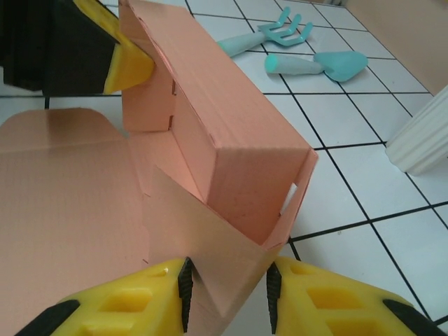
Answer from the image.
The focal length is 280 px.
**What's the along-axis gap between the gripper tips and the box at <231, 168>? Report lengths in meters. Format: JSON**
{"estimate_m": 0.012}

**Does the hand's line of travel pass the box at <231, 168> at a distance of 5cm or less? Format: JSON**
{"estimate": true}

